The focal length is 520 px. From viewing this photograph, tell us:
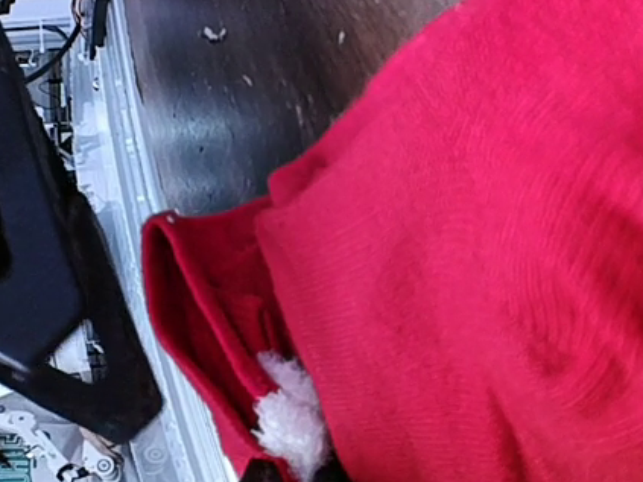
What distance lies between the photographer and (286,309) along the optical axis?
88 millimetres

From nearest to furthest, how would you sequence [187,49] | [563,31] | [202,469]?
[563,31]
[187,49]
[202,469]

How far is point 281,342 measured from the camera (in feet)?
0.31

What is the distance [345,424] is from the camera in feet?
0.25

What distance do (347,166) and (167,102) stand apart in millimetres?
131

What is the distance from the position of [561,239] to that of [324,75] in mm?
53

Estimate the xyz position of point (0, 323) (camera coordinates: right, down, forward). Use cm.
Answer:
(-4.8, 1.3, 6.7)

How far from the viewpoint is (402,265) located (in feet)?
0.22

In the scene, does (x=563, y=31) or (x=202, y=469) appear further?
(x=202, y=469)

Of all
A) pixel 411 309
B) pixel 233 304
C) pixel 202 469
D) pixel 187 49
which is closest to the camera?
pixel 411 309

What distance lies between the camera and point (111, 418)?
0.348 feet

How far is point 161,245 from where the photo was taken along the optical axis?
0.339ft

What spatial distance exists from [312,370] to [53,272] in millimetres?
44

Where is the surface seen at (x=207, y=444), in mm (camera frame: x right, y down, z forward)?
(-47, 86, 203)

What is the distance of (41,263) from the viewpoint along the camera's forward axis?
7.3cm

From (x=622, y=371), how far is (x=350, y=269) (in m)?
0.04

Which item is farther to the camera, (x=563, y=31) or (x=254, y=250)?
(x=254, y=250)

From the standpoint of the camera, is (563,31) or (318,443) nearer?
(563,31)

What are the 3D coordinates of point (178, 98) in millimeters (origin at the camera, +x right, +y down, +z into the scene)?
(-49, -49, 169)

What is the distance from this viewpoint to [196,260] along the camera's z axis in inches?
3.89

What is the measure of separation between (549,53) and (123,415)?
108 mm

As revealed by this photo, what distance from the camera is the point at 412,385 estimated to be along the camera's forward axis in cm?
6.7

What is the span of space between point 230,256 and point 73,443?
100.4cm
